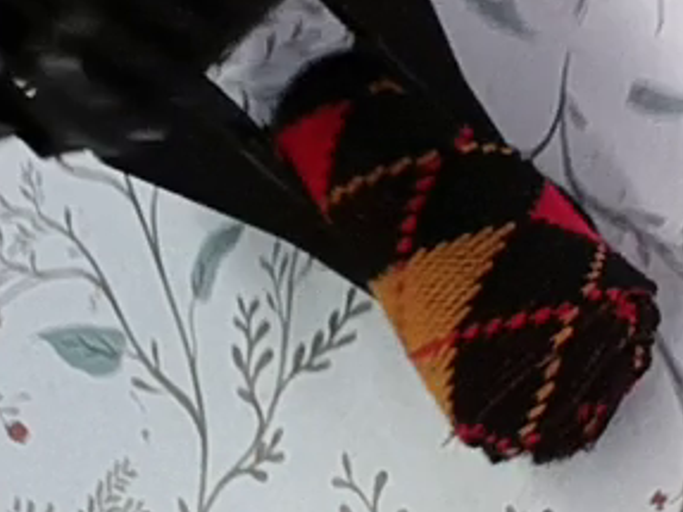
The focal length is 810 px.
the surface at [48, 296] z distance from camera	0.235 metres
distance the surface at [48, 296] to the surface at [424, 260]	0.139 metres
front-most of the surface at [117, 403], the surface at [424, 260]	The surface at [424, 260]
